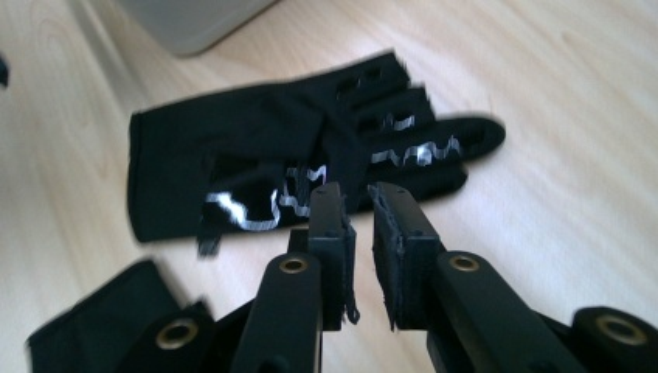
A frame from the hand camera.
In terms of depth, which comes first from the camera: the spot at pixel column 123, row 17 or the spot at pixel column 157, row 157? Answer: the spot at pixel column 157, row 157
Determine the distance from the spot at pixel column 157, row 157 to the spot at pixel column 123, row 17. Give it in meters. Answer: 0.150 m
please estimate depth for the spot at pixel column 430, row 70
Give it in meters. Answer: 0.211 m
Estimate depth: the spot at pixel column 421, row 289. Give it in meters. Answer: 0.078 m
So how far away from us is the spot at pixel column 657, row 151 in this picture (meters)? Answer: 0.177 m
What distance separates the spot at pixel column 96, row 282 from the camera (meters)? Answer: 0.205 m
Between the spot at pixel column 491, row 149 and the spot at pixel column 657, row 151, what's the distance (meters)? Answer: 0.084 m
